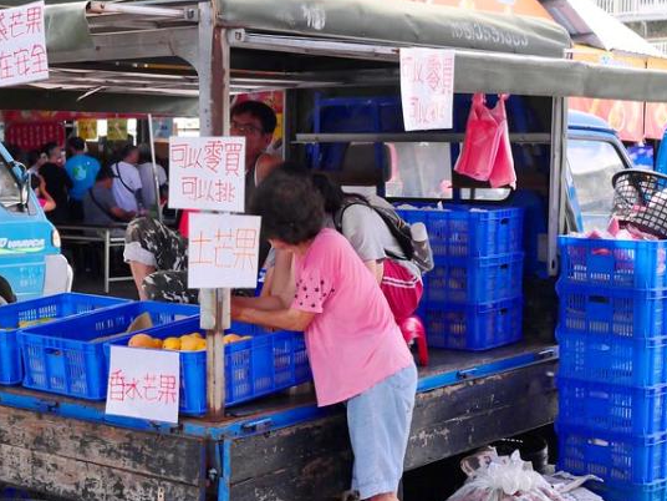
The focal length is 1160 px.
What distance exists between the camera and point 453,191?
276 inches

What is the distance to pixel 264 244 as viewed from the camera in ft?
19.8

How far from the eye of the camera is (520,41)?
589 cm

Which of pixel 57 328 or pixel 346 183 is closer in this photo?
pixel 57 328

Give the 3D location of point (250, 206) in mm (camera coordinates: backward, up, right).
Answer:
(-4524, 172, -322)

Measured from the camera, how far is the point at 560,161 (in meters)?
6.36

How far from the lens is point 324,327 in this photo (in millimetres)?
4537

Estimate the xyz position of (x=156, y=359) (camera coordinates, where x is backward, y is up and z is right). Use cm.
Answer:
(-416, -39, -64)

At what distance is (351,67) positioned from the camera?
6.55 m

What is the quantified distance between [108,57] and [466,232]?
7.08 feet

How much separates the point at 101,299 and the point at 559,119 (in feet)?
8.58

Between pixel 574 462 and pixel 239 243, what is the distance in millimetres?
2518

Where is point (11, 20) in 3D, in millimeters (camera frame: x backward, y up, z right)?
(-4268, 858, -1199)

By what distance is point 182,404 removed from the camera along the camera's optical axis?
422cm

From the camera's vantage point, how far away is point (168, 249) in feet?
21.5

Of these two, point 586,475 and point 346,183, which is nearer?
point 586,475

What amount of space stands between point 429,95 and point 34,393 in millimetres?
2000

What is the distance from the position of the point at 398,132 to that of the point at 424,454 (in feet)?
7.90

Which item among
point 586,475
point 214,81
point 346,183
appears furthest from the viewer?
point 346,183

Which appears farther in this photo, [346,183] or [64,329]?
[346,183]

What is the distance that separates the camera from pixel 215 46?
4.06 meters

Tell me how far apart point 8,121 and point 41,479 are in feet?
50.5

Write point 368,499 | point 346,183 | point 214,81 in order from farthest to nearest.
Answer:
point 346,183, point 368,499, point 214,81
